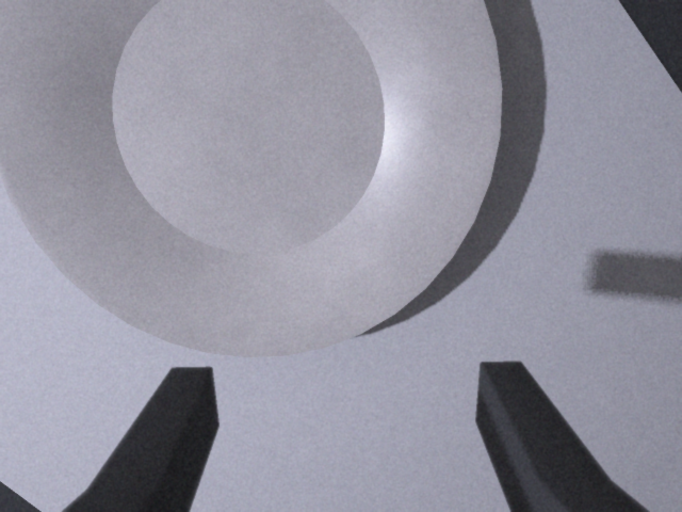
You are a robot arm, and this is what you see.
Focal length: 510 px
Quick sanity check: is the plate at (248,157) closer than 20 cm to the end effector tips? Yes.
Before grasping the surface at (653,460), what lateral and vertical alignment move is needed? Right by 13.4 cm, down by 9.9 cm.
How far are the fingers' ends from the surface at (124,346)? 13.9 cm.
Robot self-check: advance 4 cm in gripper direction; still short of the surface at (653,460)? Yes.
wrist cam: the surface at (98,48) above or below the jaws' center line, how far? Up by 6.5 cm.
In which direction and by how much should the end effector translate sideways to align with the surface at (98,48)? Left by 7.9 cm.
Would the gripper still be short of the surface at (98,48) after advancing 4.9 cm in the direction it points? Yes.
